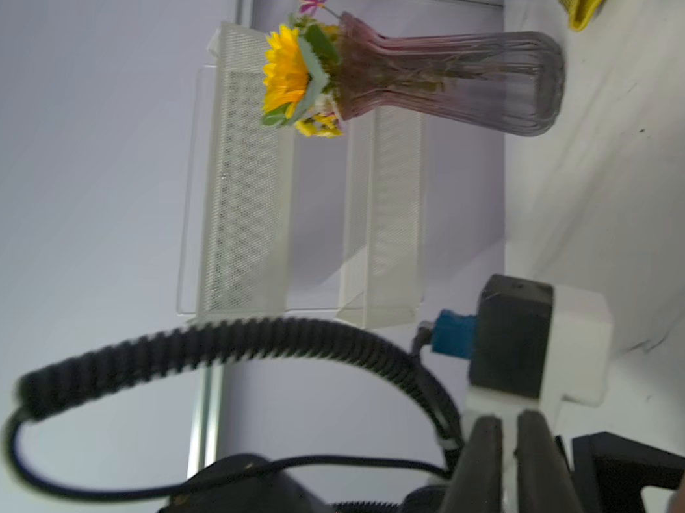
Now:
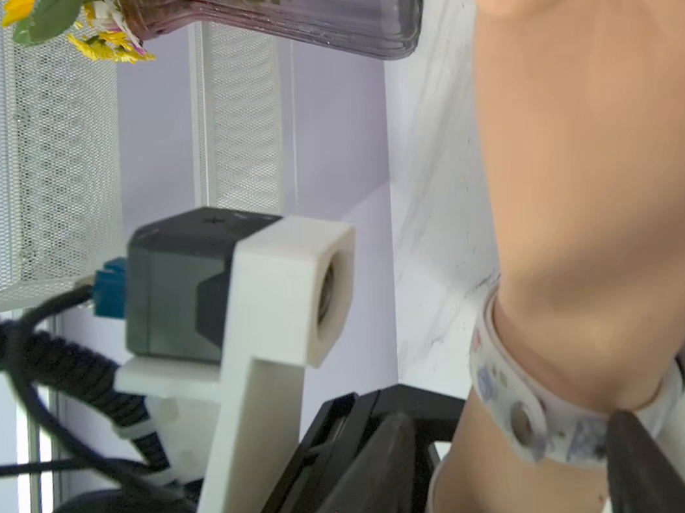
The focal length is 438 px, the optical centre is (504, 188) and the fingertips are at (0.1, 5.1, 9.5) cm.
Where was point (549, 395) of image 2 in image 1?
out of view
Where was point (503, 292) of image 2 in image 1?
out of view
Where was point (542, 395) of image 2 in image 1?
out of view
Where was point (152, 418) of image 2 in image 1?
[463, 435]
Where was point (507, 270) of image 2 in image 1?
out of view
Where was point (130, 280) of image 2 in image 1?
[480, 329]
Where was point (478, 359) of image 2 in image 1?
out of view
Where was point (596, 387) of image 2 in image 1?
out of view
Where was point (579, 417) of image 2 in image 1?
out of view
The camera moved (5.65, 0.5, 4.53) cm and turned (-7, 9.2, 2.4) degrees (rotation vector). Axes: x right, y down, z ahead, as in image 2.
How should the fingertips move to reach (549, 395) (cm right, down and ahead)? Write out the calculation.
Same point in image 1: out of view, so can't triangulate
Depth by eye ≈ 9.7 cm
Right of the camera ≈ 1.0 cm
Down from the camera ≈ 4.3 cm
Offset = (right, down, depth) - fingertips = (1.0, 4.3, 9.7) - (0.1, 5.1, 9.5) = (0.9, -0.8, 0.2) cm
Would the fingertips close on that exact spot? maybe
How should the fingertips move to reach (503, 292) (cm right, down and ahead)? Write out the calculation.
Same point in image 1: out of view, so can't triangulate
Depth by eye ≈ 10.6 cm
Right of the camera = (x - centre x) × depth / focal length = (503 - 504) × 10.6 / 438 = 0.0 cm
Down from the camera = (y - centre y) × depth / focal length = (292 - 188) × 10.6 / 438 = 2.5 cm
Offset = (right, down, depth) - fingertips = (0.0, 2.5, 10.6) - (0.1, 5.1, 9.5) = (-0.1, -2.6, 1.1) cm
Would the fingertips close on that exact spot? no
